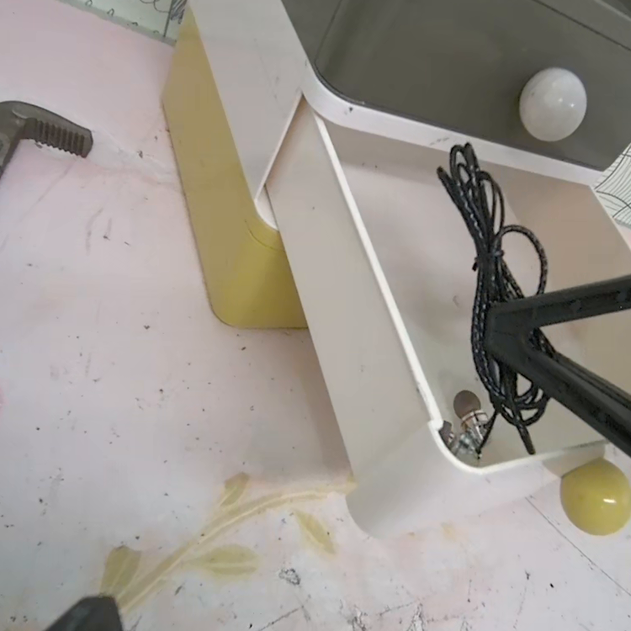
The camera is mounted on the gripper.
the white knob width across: 28 mm
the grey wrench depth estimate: 313 mm
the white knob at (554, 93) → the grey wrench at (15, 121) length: 286 mm
